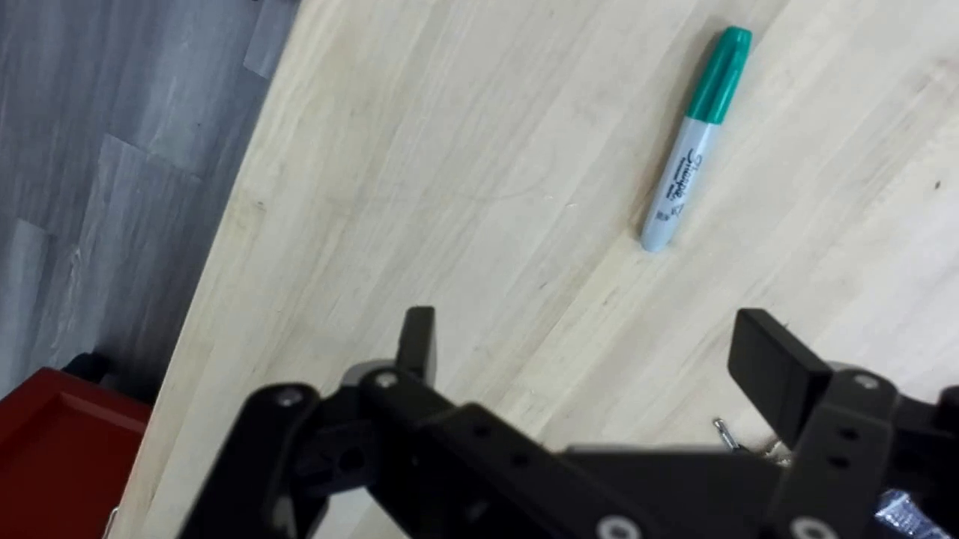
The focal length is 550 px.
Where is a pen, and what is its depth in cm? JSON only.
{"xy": [727, 61], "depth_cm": 29.8}
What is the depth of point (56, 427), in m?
1.376
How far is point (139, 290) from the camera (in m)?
1.518
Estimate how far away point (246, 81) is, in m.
1.257
